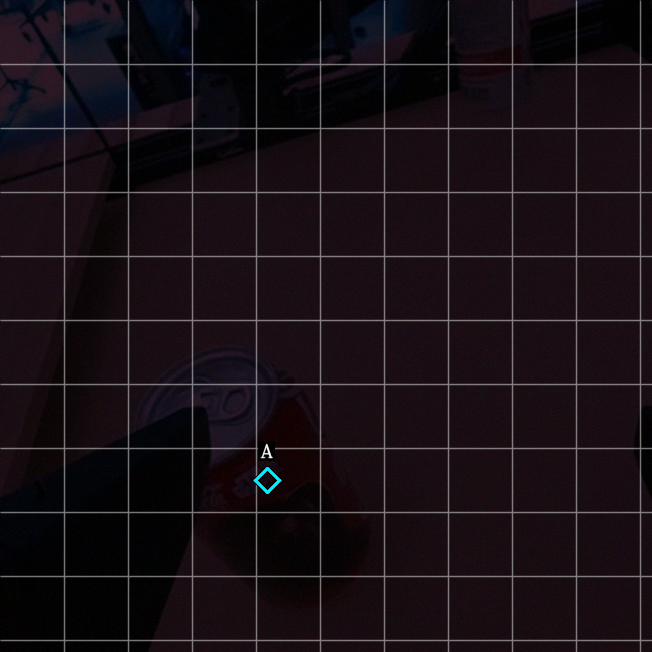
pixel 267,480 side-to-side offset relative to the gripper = 0.05 m left
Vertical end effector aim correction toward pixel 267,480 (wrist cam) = down
